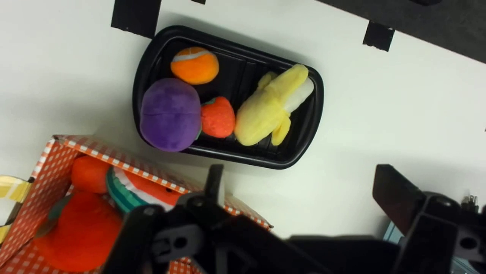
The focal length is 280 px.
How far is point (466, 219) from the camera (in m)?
0.110
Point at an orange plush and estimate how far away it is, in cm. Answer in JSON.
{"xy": [194, 65], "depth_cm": 32.3}
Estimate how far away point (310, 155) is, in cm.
45.7
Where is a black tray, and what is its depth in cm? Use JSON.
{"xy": [245, 63], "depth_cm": 38.4}
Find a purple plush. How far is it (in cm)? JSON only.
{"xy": [171, 104], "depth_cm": 30.3}
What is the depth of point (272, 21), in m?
0.381
